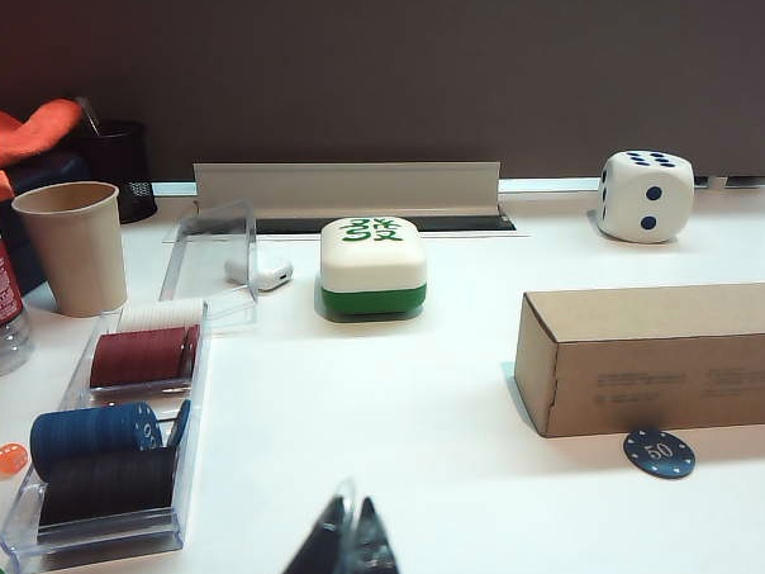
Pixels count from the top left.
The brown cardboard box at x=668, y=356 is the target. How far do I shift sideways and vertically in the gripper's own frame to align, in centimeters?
16 centimeters right; 11 centimeters down.
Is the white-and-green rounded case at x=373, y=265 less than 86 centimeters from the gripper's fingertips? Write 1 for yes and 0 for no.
1
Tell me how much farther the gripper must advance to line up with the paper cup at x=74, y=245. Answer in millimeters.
333 millimeters.
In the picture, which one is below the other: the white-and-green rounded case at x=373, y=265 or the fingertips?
The fingertips.
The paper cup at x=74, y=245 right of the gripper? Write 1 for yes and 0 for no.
0
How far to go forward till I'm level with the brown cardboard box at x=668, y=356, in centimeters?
21 centimeters.
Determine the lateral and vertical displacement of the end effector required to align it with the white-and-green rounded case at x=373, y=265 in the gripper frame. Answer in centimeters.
2 centimeters left; 12 centimeters down.
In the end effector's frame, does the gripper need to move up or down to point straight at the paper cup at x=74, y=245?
Down.
